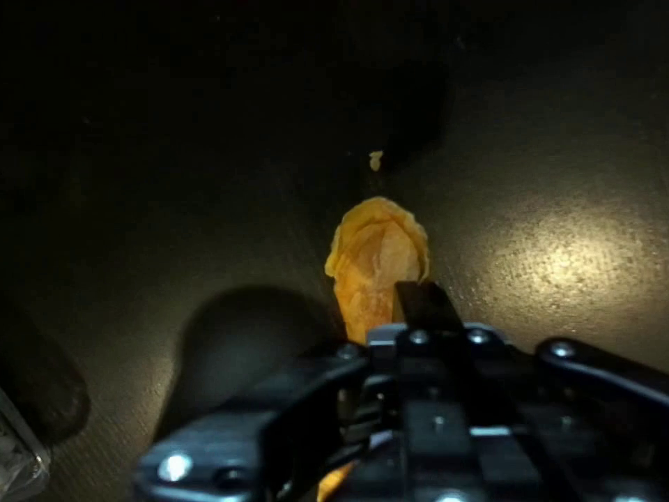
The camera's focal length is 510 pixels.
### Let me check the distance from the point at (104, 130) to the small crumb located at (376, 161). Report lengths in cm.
~13.0 centimetres

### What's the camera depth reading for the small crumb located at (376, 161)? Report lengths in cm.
~23.4 centimetres

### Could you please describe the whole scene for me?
A black mechanical gripper reaches over a dark, dimly lit surface towards a wrinkled, orange-yellow piece of something. A small pale crumb lies just beyond it, and a bright patch of reflected light shows on the right. Part of a clear object is visible at the lower left edge.

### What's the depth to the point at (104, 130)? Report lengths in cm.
~24.3 centimetres

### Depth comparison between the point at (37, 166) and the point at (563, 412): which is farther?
The point at (37, 166)

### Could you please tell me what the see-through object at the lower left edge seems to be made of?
It looks like clear plastic.

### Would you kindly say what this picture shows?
It shows a black gripper over a dark surface, with a wrinkled orange-yellow item at its tips and a few small crumbs nearby.

